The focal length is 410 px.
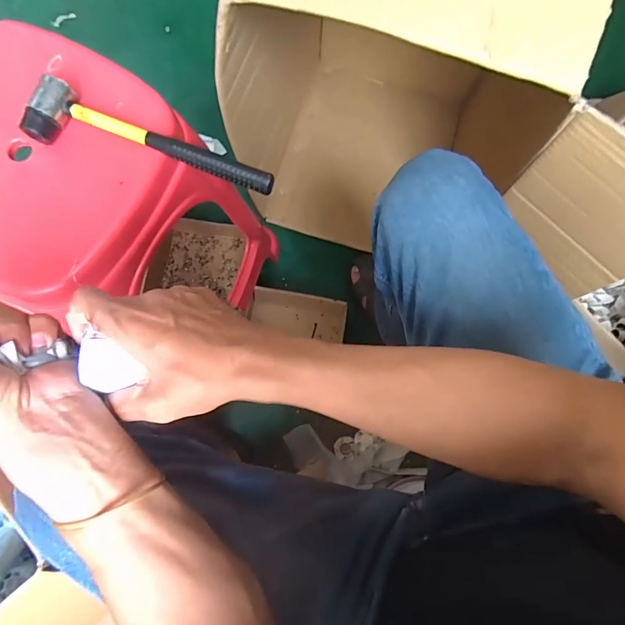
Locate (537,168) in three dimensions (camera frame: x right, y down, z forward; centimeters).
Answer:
(26.0, -16.6, 47.6)

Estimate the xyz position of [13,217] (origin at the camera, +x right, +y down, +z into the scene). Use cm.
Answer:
(-29.3, -9.3, 40.5)

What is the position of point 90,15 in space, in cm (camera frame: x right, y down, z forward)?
(-50.0, -67.0, 93.0)

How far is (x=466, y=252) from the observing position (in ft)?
1.145

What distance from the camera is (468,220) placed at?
0.349 meters

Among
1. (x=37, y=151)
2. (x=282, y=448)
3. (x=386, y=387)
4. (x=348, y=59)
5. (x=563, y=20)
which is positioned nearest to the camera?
(x=386, y=387)

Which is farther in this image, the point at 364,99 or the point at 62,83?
the point at 364,99

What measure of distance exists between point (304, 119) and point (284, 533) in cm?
75.7

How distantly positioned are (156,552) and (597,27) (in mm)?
549

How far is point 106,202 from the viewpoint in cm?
41.5

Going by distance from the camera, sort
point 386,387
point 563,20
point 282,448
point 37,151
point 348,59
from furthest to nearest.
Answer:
point 348,59, point 282,448, point 37,151, point 563,20, point 386,387

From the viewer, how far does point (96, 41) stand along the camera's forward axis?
919 mm

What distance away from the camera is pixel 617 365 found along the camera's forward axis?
0.638 m

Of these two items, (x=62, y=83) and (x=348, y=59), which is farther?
(x=348, y=59)

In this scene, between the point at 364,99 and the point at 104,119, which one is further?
the point at 364,99

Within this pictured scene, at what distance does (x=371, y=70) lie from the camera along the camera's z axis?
0.899 meters

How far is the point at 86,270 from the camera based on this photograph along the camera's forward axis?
0.403 m

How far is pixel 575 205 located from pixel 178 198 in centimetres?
45.0

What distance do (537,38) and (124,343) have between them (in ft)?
1.430

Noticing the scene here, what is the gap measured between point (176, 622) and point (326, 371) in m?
0.180

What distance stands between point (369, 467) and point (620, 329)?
1.640ft

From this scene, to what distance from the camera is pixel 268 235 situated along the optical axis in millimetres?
848

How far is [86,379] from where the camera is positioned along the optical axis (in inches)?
10.91
